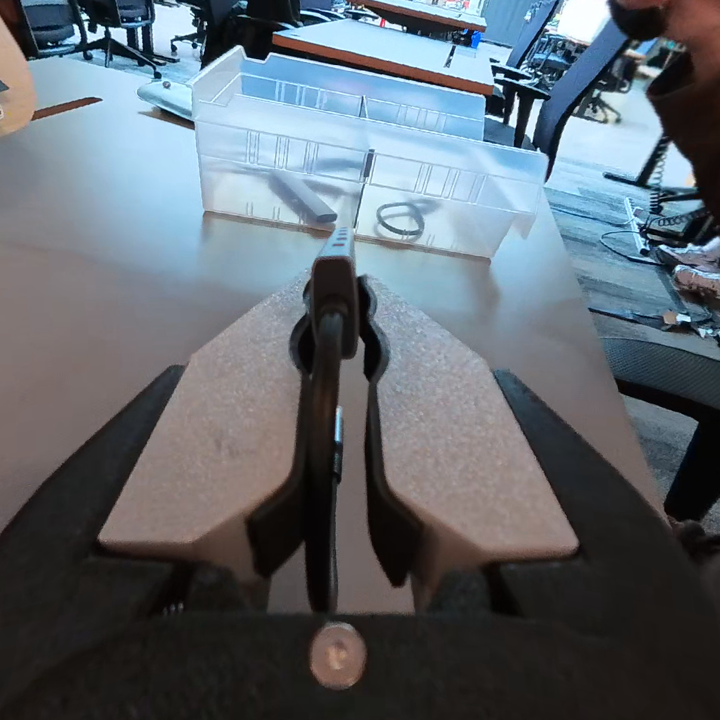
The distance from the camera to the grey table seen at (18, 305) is 27.2cm.
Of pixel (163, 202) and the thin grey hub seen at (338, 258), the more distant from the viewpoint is pixel (163, 202).
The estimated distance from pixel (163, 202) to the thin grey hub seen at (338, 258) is 35.5cm.
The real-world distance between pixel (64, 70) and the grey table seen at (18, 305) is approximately 59.0cm.
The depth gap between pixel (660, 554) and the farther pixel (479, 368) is 2.9cm.
